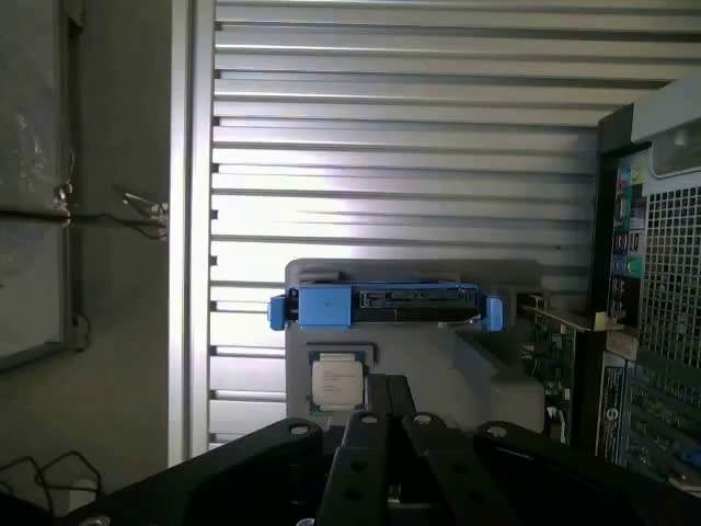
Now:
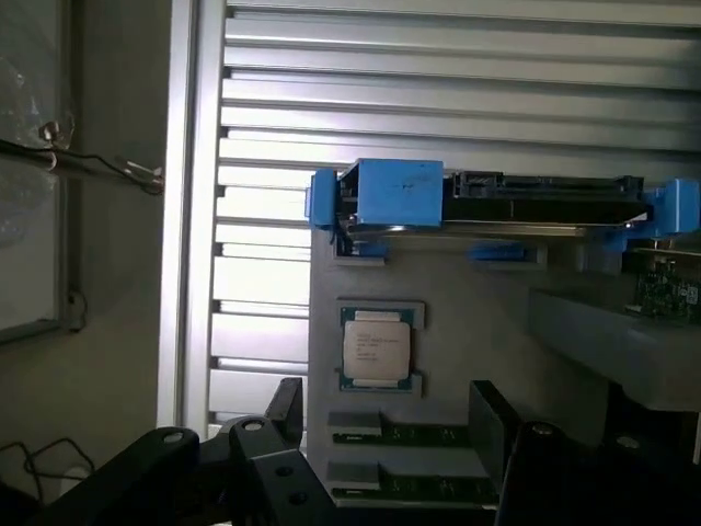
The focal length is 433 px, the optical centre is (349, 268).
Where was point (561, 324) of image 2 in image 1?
[468, 364]
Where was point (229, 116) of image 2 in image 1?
[218, 202]
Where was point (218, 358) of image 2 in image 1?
[216, 391]
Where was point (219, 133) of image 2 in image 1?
[210, 215]
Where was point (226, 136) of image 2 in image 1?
[216, 217]
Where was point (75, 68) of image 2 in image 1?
[72, 105]
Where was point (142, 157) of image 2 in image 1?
[142, 185]
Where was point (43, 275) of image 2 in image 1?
[49, 300]
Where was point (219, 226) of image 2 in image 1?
[213, 288]
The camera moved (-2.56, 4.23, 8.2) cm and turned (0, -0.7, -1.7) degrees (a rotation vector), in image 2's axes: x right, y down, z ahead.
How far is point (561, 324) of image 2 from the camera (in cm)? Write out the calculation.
Same point in image 1: (468, 364)
Lens distortion: small
With the camera's turn undone = (468, 364) rotated by (0, 0.7, 1.7) degrees = (471, 368)
Parallax in x = 471 - 561 = -90 px
Pixels from centre = 471 - 349 = 122 px
Depth = (focal length * move right - pixels from centre * move ahead) / parallax = (433 * (-2.56) - 122 * 8.2) / (-90) = (-1108.48 - 1000.4) / (-90) = -2108.88 / (-90) = 23.4 cm
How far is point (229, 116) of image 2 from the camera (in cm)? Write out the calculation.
Same point in image 1: (218, 202)
Lens distortion: small
With the camera's turn undone = (218, 202) rotated by (0, 0.7, 1.7) degrees = (226, 198)
Parallax in y = 198 - 116 = 82 px
Pixels from centre = 198 - 268 = -70 px
Depth = (focal length * move down - pixels from centre * move ahead) / parallax = (433 * 4.23 - (-70) * 8.2) / 82 = (1831.59 - (-574)) / 82 = 2405.59 / 82 = 29.3 cm
